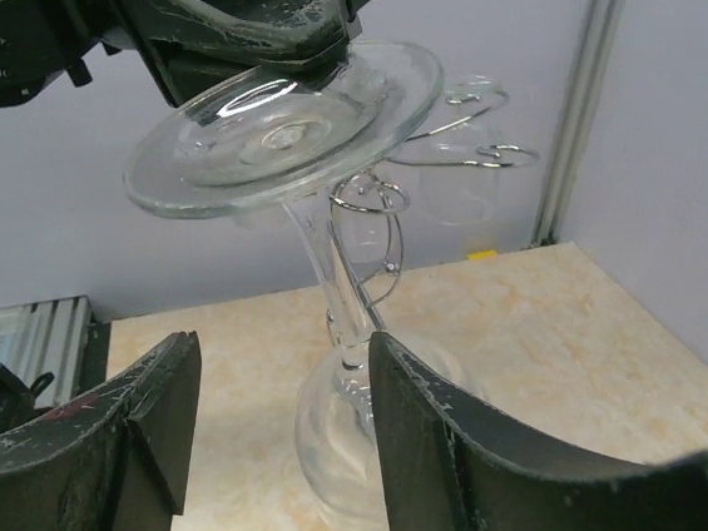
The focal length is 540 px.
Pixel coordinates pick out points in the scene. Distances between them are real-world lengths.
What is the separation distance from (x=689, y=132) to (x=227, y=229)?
58.0cm

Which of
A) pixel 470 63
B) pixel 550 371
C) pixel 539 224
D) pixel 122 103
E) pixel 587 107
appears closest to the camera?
pixel 122 103

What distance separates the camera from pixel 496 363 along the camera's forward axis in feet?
2.203

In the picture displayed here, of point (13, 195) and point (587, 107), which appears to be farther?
point (587, 107)

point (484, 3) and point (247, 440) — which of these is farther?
point (484, 3)

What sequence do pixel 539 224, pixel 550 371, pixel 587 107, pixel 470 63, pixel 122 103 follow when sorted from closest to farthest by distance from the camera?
pixel 122 103, pixel 550 371, pixel 470 63, pixel 587 107, pixel 539 224

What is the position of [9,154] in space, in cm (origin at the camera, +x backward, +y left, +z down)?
(-61.5, 41.9, -13.5)

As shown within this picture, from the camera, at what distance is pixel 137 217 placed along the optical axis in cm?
71.4

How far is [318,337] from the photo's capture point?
702 mm

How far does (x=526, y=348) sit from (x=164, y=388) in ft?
2.120

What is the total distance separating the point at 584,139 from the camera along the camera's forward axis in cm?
81.2

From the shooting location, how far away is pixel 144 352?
2.213 ft

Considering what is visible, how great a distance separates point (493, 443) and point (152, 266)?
757 millimetres

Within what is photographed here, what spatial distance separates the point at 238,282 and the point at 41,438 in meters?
0.764

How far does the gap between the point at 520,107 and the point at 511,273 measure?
23.5cm

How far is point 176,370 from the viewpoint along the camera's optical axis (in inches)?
4.38

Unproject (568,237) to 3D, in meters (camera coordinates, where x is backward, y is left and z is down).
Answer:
(-0.889, -0.332, -0.044)

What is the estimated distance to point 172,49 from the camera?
0.564ft

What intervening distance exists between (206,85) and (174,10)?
2.5 cm

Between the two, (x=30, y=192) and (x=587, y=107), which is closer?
(x=30, y=192)

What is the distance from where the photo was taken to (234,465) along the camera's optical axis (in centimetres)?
54.9

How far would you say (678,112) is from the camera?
26.05 inches

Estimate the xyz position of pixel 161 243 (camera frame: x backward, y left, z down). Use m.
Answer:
(-0.749, 0.276, -0.031)
